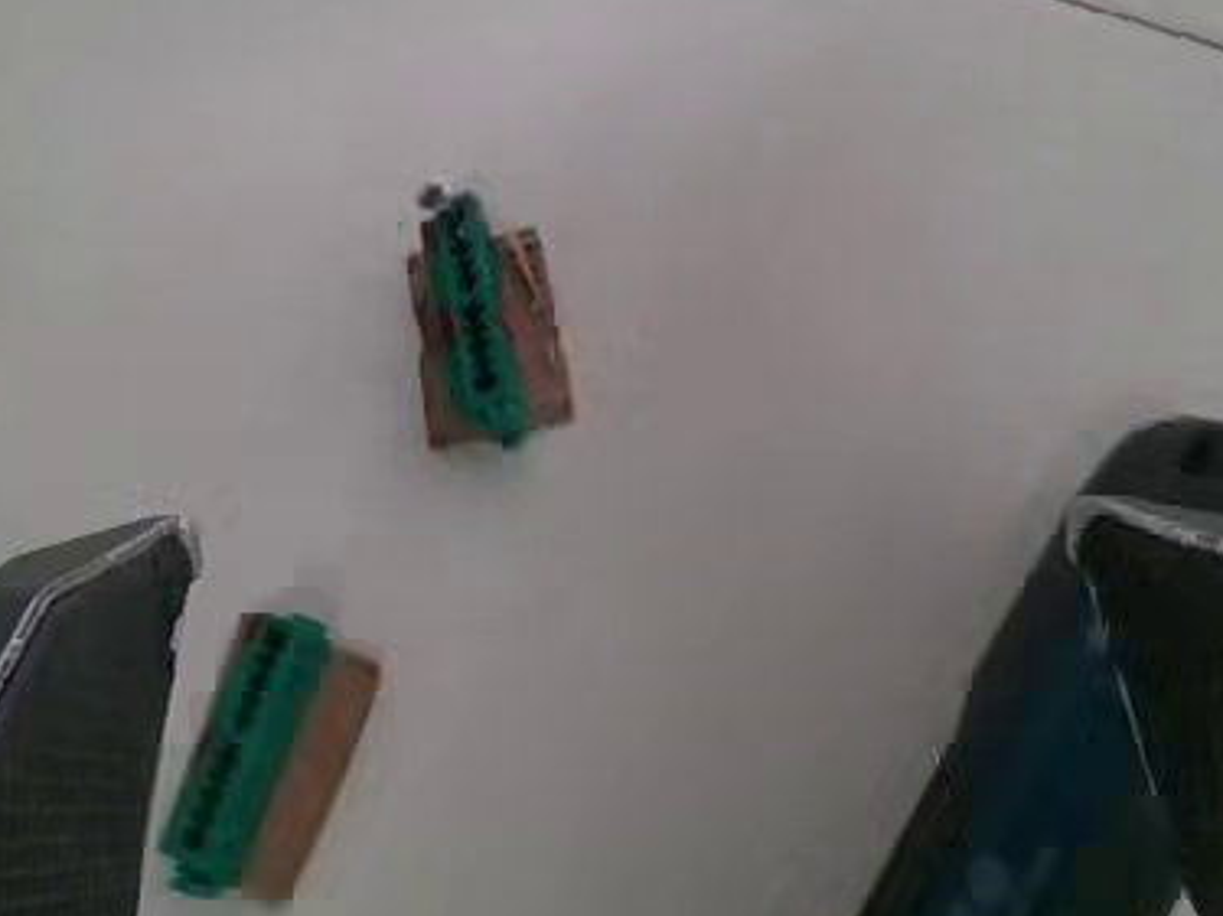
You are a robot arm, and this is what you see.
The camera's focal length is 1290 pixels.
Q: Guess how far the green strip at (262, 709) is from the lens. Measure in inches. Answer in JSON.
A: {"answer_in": 7.6}
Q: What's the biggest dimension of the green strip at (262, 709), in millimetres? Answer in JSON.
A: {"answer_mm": 44}
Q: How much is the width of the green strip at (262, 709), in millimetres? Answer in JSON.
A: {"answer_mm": 13}
